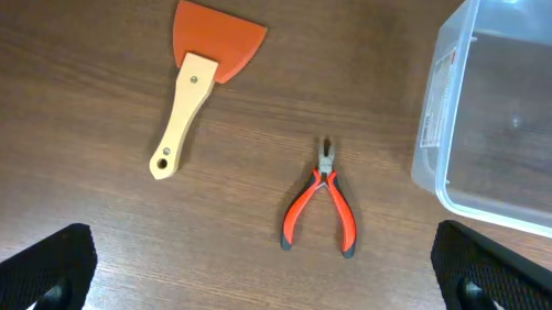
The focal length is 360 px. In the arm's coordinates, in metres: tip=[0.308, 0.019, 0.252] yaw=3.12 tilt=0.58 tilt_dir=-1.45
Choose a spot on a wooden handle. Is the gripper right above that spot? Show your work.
Wooden handle: at (195, 76)
Spot straight below the gripper: (288, 179)
Offset right in the image ≈ -0.092 m
Offset up in the image ≈ 0.101 m
Image right, in the arm's axes = (cos(yaw), sin(yaw)) = (cos(3.12), sin(3.12)) = (-1.000, 0.022)
Image up, in the arm's axes = (-sin(yaw), cos(yaw)) = (-0.022, -1.000)
Move = offset right × image right + offset up × image up = -0.092 × (-1.000, 0.022) + 0.101 × (-0.022, -1.000) = (0.090, -0.103) m
New position = tip + move = (0.308, 0.019) + (0.090, -0.103) = (0.398, -0.084) m
Length of the move = √(0.090² + (-0.103)²) = 0.137 m
Lined up (within 0.02 m)? 0.137 ≥ 0.02, so no
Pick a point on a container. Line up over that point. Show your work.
Container: at (516, 162)
Spot straight below the gripper: (288, 179)
Offset right in the image ≈ 0.219 m
Offset up in the image ≈ 0.020 m
Image right, in the arm's axes = (cos(yaw), sin(yaw)) = (cos(3.12), sin(3.12)) = (-1.000, 0.022)
Image up, in the arm's axes = (-sin(yaw), cos(yaw)) = (-0.022, -1.000)
Move = offset right × image right + offset up × image up = 0.219 × (-1.000, 0.022) + 0.020 × (-0.022, -1.000) = (-0.219, -0.015) m
New position = tip + move = (0.308, 0.019) + (-0.219, -0.015) = (0.089, 0.004) m
Length of the move = √((-0.219)² + (-0.015)²) = 0.220 m
Lined up before the move (within 0.02 m)? 0.220 ≥ 0.02, so no
